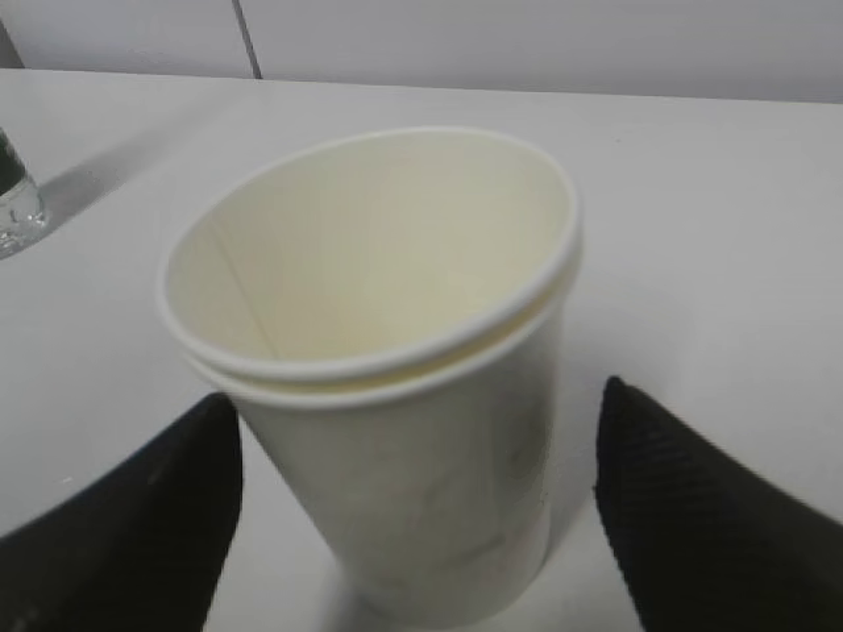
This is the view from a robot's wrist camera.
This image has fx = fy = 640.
Seen from the wrist camera, the bottle is offset from the fingertips by 19.3cm to the left.
The horizontal offset in the image from the tool tip to the green label is 19.2cm to the left.
Ignoring sideways offset, the bottle is ahead of the fingertips along the gripper's axis by 21.7cm.
